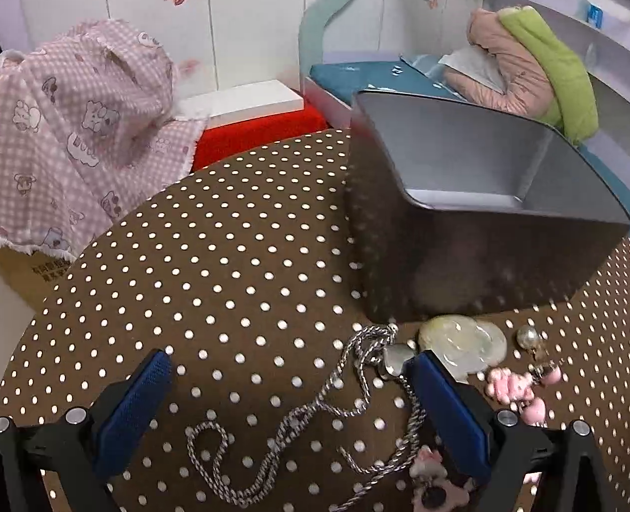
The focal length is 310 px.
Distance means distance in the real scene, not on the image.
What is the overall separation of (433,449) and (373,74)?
1.400m

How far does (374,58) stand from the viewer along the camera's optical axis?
1.290m

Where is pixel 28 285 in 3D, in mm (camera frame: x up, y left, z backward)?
(-78, 845, -607)

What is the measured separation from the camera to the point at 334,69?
1176 millimetres

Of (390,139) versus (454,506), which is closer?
(454,506)

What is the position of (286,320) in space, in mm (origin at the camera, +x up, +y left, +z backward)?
(-28, 13, -133)

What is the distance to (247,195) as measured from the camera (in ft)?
0.611

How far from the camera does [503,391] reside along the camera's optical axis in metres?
0.107

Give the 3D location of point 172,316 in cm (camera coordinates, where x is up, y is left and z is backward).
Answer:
(-2.8, 6.7, -13.1)

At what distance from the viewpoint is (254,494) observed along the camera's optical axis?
0.276 ft

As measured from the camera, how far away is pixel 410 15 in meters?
1.138

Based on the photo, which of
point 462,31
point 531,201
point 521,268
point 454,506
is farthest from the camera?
point 462,31

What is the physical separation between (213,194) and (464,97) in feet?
4.361

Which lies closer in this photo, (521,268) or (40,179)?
(521,268)

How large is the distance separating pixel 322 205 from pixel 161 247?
97mm

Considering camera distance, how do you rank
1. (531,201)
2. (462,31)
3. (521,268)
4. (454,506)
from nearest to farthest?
(454,506)
(521,268)
(531,201)
(462,31)

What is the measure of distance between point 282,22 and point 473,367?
4.589 feet

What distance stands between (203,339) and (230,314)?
0.017m

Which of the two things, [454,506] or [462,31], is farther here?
[462,31]

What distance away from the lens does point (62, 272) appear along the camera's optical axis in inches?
24.63

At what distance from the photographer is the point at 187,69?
40.25 inches

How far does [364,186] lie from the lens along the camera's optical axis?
0.433 ft

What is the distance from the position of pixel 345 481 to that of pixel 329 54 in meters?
1.504
